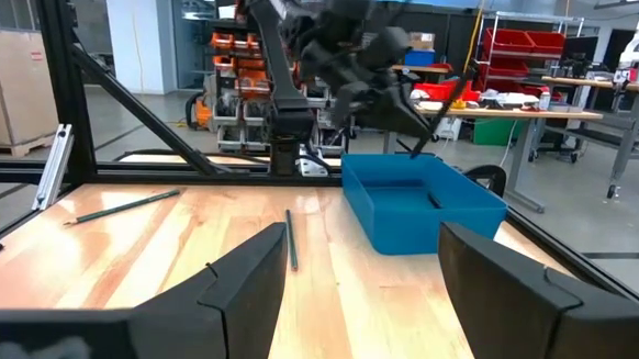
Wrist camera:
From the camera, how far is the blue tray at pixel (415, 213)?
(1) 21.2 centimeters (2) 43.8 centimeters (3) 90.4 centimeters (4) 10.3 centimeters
(2) 43.8 centimeters
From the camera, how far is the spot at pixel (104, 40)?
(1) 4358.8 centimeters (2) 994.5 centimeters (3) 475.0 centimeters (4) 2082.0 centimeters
(3) 475.0 centimeters
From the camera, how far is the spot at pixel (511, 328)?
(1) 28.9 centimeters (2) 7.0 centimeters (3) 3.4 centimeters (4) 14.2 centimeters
(2) 7.0 centimeters
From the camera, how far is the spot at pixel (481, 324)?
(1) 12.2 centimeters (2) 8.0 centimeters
(2) 8.0 centimeters
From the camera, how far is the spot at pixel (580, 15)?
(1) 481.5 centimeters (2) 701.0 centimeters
(1) 481.5 centimeters
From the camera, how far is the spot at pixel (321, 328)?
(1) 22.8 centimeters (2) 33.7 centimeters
(2) 33.7 centimeters
